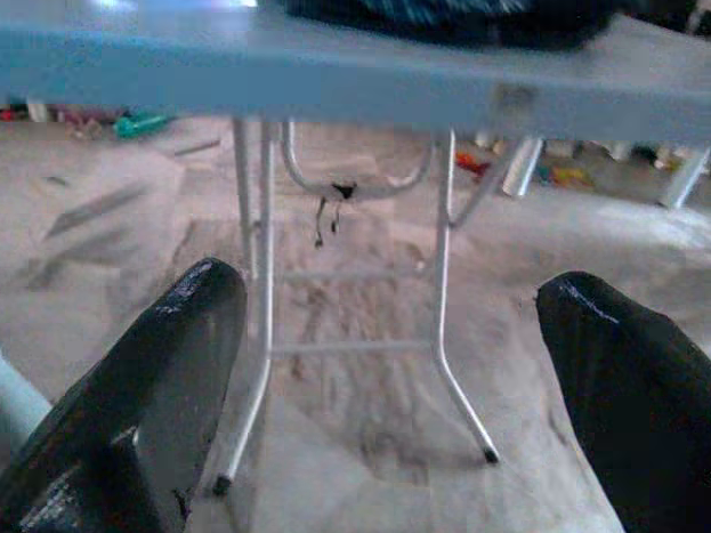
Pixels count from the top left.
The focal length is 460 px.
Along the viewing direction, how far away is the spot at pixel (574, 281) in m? 0.092 metres
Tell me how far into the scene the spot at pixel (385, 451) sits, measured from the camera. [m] 0.894 metres
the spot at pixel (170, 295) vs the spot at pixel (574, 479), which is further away the spot at pixel (574, 479)
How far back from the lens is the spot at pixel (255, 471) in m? 0.843 metres
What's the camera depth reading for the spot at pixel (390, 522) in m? 0.802 metres
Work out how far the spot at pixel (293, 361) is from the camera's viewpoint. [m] 1.032 metres
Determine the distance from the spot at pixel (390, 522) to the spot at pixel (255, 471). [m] 0.256 metres
